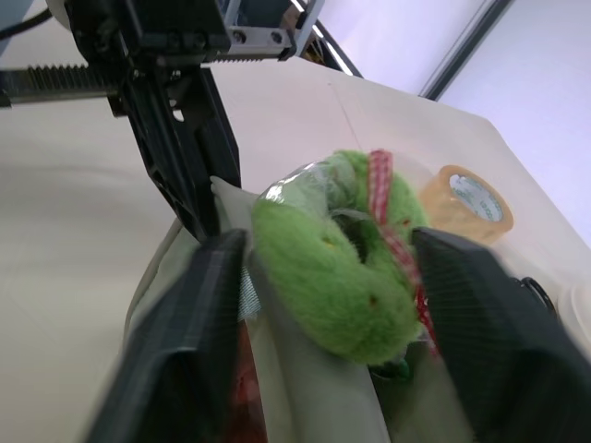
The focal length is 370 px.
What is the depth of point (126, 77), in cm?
13.8
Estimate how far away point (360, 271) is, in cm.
9.9
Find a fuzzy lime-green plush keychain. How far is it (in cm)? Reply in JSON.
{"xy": [333, 271], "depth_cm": 9.6}
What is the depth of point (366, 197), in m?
0.116
